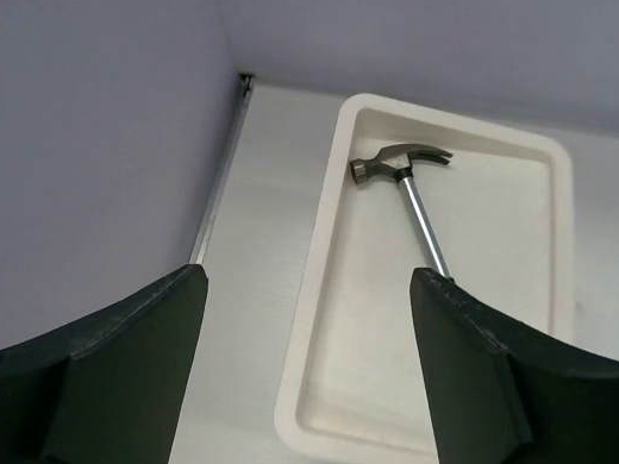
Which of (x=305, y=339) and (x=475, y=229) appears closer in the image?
(x=305, y=339)

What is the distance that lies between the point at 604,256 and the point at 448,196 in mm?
355

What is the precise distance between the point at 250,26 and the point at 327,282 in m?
0.434

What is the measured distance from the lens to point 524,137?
14.42 inches

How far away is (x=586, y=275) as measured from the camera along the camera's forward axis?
0.584 m

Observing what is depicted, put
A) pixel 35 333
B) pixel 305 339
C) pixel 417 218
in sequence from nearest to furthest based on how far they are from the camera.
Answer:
pixel 305 339 < pixel 417 218 < pixel 35 333

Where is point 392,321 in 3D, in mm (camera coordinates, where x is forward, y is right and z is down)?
(342, 61, 66)

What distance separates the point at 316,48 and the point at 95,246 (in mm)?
393

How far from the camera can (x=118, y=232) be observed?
0.493 meters

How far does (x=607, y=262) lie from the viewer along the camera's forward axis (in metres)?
0.588

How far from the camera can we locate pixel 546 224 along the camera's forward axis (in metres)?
0.355

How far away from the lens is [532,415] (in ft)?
0.210

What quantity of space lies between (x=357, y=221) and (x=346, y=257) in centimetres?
3.1

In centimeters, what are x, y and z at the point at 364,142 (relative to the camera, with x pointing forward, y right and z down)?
(38.9, 4.7, -7.6)

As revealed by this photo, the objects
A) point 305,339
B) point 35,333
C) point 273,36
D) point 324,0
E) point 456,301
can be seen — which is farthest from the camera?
point 273,36

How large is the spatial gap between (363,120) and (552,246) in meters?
0.176

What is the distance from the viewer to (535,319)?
0.332 metres

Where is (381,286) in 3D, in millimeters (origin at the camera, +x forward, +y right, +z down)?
(350, 54, 41)

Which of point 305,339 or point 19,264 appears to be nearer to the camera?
point 305,339

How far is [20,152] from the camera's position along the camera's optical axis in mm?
354

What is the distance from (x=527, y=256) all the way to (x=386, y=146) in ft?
0.454

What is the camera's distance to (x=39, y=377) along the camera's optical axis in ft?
0.217

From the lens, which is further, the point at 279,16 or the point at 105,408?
the point at 279,16
